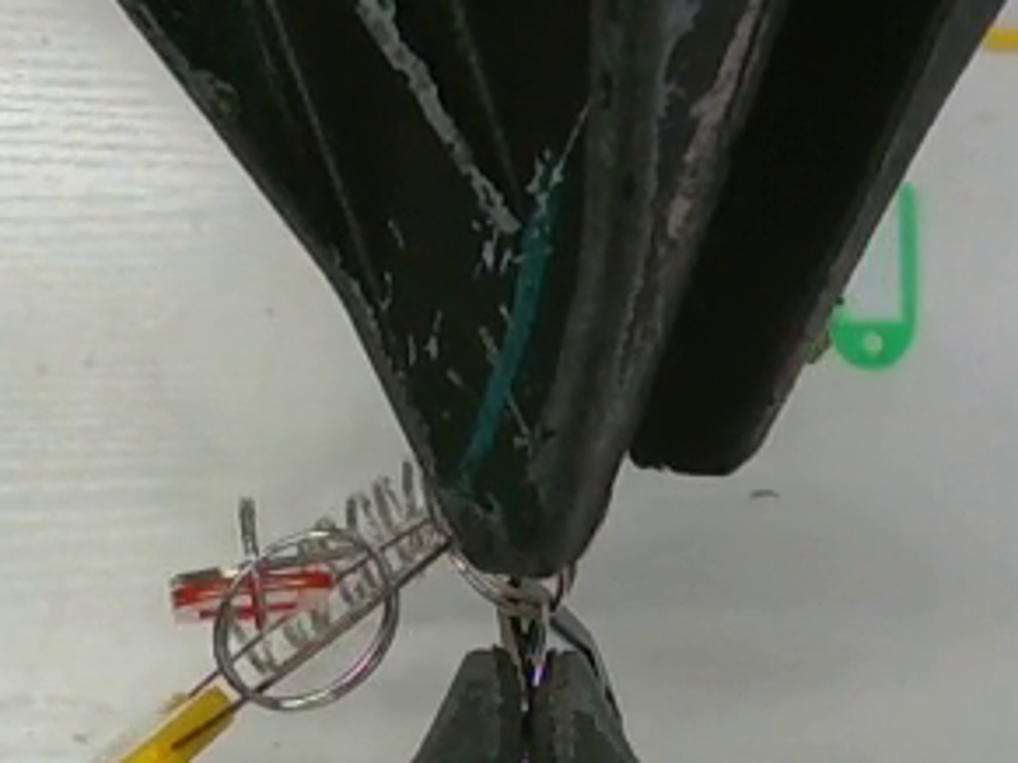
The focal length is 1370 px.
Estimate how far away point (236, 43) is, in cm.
10.5
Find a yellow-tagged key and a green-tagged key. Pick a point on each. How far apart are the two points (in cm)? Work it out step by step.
Yellow-tagged key: at (148, 761), depth ≈ 30.0 cm
Green-tagged key: at (879, 309), depth ≈ 32.7 cm
Offset across the image ≈ 19.6 cm
Depth offset = 32.7 − 30.0 = 2.7 cm
Distance = √(offset across the image² + depth offset²) = √(19.6² + 2.7²) = 19.8 cm
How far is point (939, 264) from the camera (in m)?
0.329
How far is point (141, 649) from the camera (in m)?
0.299
